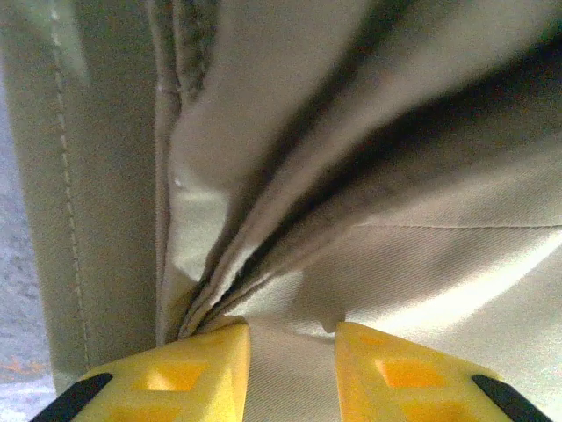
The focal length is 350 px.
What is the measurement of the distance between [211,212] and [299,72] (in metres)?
0.034

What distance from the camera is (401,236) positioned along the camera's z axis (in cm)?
8.3

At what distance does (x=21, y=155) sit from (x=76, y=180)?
0.033 ft

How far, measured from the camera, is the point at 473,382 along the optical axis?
60 millimetres

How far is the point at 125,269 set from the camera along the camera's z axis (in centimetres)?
8.1

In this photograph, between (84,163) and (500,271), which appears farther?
(500,271)

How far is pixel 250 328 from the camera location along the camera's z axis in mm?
89

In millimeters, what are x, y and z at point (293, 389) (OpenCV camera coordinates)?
(3, 53, 102)

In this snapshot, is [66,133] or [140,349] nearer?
[66,133]

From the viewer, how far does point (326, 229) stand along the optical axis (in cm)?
7.8

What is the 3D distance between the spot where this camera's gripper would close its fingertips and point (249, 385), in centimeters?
2.0

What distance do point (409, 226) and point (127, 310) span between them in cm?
7.3

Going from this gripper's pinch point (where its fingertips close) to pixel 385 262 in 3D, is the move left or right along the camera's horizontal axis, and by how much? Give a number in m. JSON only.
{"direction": "right", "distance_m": 0.023}

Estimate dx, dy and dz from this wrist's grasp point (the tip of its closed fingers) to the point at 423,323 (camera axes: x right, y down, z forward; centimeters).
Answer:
(3.9, -0.2, 0.7)

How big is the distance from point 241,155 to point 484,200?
5.9 cm

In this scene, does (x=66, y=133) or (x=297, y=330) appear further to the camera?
(x=297, y=330)

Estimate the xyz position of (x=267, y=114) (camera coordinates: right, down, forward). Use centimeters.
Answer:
(-0.4, -1.9, 6.9)

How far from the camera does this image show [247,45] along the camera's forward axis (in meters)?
0.063

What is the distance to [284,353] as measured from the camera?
3.86 inches

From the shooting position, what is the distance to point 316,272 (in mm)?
84

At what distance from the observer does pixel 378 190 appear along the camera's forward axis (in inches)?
3.04

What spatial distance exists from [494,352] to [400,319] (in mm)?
44

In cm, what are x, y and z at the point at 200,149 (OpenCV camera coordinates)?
(-1.7, -1.2, 6.8)
